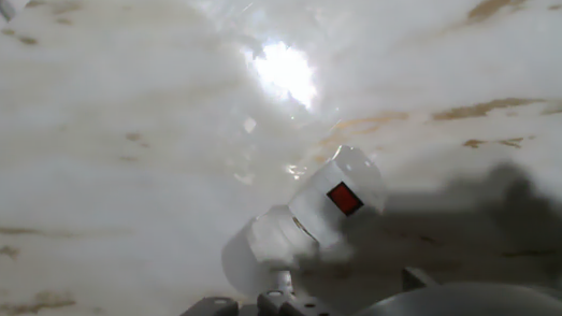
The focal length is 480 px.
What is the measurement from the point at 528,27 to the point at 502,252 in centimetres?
16.0

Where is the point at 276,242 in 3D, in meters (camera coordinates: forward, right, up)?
(0.312, -0.003, -0.055)

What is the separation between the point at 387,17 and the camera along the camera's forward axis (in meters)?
0.35

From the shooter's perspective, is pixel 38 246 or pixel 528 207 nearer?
pixel 528 207

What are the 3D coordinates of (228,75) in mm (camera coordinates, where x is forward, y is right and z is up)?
(364, -39, 62)

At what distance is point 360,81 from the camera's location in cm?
35.9

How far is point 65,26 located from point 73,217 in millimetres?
147

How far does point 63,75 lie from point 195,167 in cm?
12.3

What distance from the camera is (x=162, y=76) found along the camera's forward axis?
0.37 m

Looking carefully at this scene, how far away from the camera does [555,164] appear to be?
0.35 m

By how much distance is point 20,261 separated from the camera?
38.0 cm

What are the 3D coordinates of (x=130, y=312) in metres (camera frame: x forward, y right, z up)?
(0.377, -0.118, -0.121)

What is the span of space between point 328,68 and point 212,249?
16.3 cm

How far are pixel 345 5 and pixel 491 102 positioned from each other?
12.5cm

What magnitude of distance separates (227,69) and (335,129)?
0.09m

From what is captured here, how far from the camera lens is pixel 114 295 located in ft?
1.24

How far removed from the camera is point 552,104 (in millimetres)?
352

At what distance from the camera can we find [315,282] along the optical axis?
1.205 feet

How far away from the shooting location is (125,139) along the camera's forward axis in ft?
1.22
